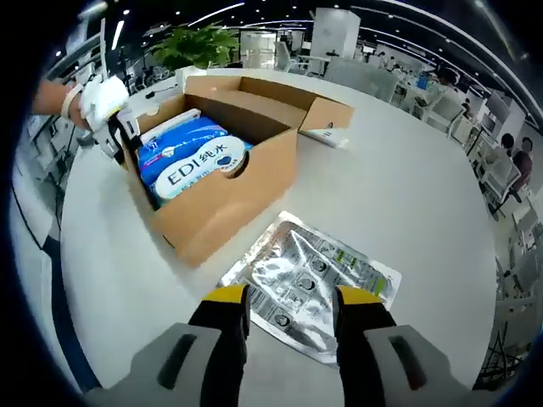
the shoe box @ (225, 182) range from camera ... 14 centimetres.
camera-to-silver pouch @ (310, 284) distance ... 15 centimetres.
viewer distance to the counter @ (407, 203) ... 22 centimetres.
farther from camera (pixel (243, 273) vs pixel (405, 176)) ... Pixel (405, 176).
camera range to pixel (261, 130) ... 19 centimetres.
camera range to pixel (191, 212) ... 12 centimetres.
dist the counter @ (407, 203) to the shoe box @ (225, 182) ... 25 centimetres.
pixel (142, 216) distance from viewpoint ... 19 centimetres.
